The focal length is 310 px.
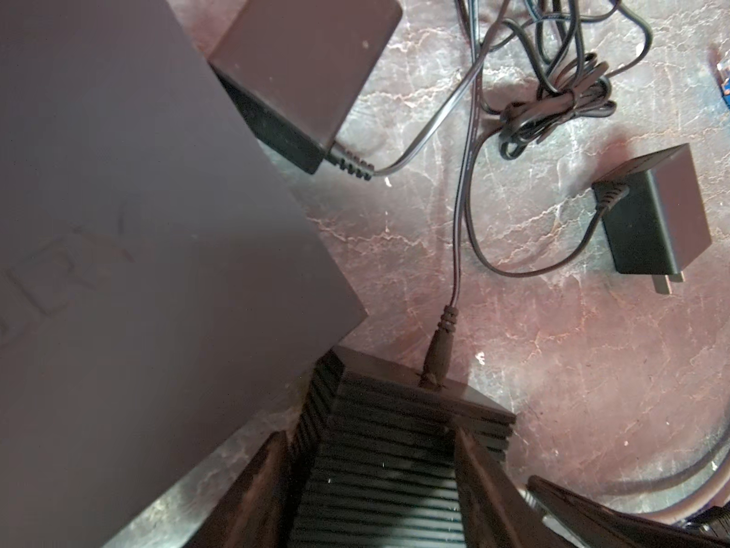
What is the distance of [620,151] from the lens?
0.533 ft

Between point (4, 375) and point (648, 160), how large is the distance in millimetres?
235

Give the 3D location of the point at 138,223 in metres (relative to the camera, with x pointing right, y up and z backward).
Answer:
(-0.051, 0.011, -0.070)

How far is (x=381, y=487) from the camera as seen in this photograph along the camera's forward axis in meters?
0.090

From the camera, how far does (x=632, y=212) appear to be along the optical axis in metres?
0.144

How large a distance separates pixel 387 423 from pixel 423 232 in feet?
0.220

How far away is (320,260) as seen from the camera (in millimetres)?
84

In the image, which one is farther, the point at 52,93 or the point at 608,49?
the point at 608,49

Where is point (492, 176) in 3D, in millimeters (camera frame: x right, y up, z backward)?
(56, 40, -134)

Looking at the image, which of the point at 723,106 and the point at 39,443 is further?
the point at 723,106

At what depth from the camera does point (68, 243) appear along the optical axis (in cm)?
6.6

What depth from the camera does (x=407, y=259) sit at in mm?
121

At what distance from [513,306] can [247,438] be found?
0.118m

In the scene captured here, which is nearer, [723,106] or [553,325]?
[553,325]

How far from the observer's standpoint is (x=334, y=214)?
0.111 metres

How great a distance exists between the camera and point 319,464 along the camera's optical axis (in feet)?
0.279

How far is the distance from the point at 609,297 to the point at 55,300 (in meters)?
0.218

